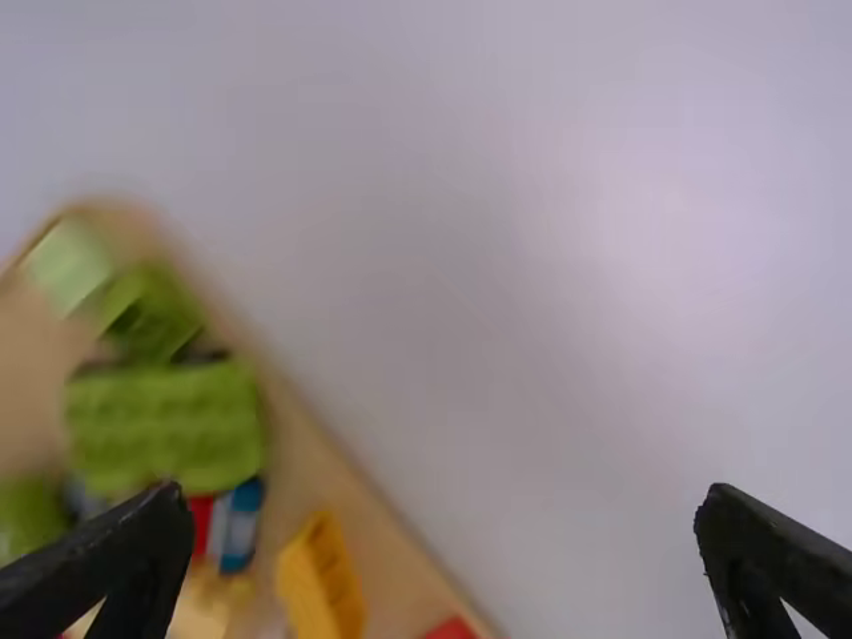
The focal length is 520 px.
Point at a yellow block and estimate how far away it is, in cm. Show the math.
Location: (320, 579)
Edge pixels: (280, 595), (354, 570)
Size in the image = sqrt((354 - 280)**2 + (595 - 570)**2) = 78 px
Actual size ~ 3.6 cm
Distance = focal length * actual size / size in the image = 520 * 3.6 / 78 = 24.0 cm
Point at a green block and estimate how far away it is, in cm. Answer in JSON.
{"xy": [167, 424], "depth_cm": 22.7}
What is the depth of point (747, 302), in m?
0.21
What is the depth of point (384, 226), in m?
0.23
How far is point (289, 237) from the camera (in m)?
0.24
